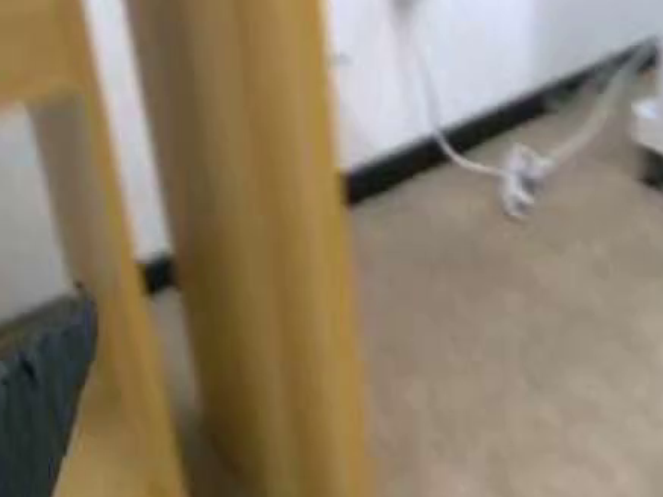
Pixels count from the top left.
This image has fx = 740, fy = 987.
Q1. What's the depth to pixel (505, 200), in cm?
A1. 124.8 cm

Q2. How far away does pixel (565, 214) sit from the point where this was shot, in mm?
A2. 1196 mm

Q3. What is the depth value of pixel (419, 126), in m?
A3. 1.394 m

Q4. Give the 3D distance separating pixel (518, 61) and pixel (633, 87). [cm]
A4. 28.3 cm

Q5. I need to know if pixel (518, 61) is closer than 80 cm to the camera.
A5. no

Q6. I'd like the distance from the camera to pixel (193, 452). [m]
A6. 0.880 m

